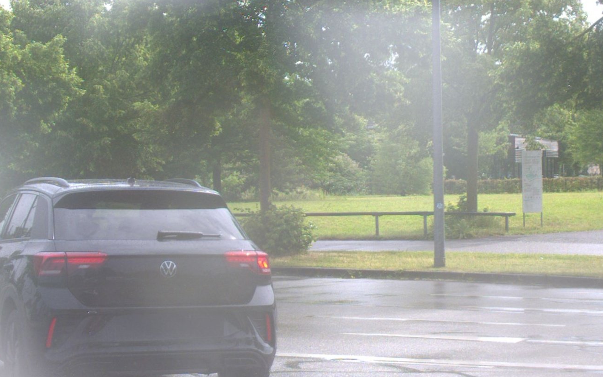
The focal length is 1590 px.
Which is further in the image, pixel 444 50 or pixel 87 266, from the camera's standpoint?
pixel 444 50

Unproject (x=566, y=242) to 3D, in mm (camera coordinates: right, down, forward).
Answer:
(5962, 1201, 35874)

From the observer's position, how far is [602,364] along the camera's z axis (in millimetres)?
13900

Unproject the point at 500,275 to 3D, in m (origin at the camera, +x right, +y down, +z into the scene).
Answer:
(3.34, 1.45, 26.76)

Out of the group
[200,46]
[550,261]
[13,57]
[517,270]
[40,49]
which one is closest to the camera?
[517,270]

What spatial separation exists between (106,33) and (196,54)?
11.2m

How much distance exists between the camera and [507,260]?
1218 inches

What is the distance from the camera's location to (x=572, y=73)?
90.9ft

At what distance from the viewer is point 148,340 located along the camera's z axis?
9.79m

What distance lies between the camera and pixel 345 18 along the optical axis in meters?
31.9

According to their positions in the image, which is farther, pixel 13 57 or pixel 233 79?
pixel 13 57

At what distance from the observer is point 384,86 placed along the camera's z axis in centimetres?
3169

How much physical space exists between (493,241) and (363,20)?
755 cm

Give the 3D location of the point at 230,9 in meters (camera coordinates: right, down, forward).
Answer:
(-1.38, -3.47, 31.01)

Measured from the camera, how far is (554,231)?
39.6 metres

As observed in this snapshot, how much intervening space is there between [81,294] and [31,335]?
75 cm

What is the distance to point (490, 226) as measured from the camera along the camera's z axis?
3996 centimetres

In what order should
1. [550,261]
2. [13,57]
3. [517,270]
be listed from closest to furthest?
[517,270], [550,261], [13,57]

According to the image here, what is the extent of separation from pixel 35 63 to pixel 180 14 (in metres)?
7.87

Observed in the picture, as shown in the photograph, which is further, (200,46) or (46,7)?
(46,7)

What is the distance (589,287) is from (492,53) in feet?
48.1

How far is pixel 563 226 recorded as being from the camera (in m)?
41.0

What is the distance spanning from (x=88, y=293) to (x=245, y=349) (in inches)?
42.0
